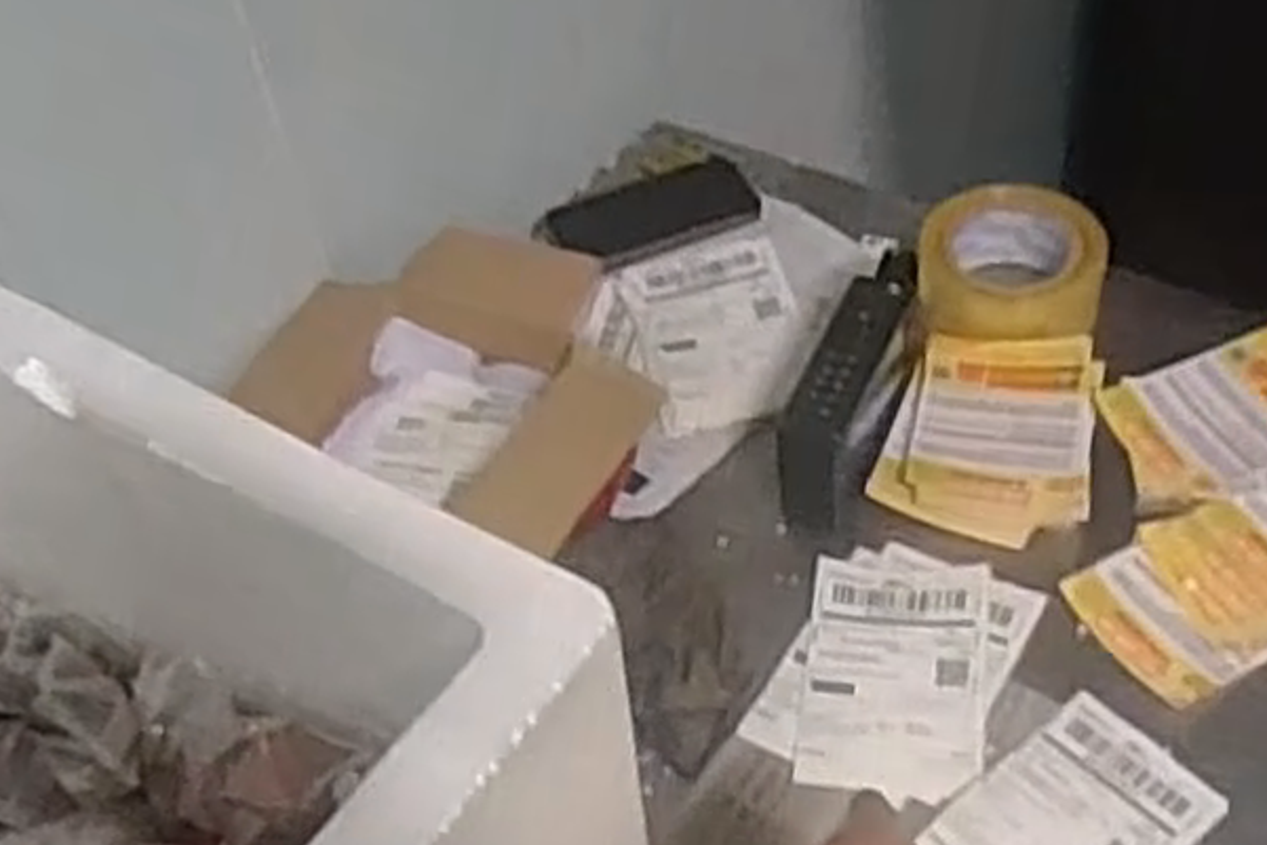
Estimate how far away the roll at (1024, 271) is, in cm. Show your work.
Edge pixels: (917, 259), (1109, 259)
Real span ≈ 12.7 cm
Apparent span = 1109 − 917 = 192 px
Focal length ≈ 1590 px
Distance = focal length × real span ÷ apparent span = 1590 × 12.7 ÷ 192 = 105.2 cm
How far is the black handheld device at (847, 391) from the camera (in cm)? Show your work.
Edge pixels: (913, 249), (787, 527)
Real span ≈ 18.3 cm
Apparent span = √((913 − 787)² + (527 − 249)²) = 305 px
Distance = focal length × real span ÷ apparent span = 1590 × 18.3 ÷ 305 = 95.4 cm
